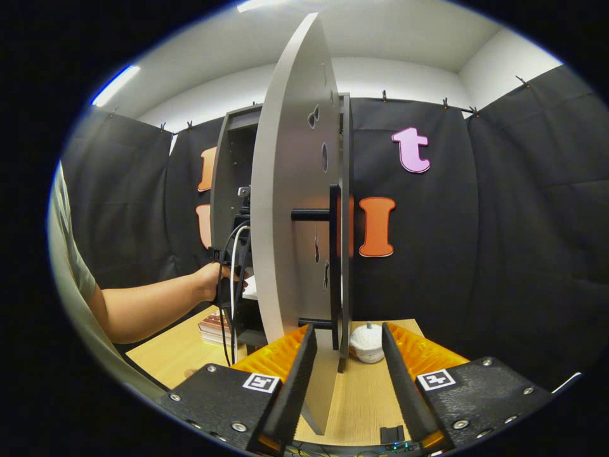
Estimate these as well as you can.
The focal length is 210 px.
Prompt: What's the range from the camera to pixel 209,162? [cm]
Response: About 106.9cm

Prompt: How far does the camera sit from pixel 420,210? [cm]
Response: About 84.3cm

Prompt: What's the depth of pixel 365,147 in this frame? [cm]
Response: About 88.6cm

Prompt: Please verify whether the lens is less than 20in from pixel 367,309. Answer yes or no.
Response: No

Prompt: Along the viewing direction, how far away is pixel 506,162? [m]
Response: About 0.547m

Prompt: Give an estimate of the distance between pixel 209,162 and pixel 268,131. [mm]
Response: About 1164mm

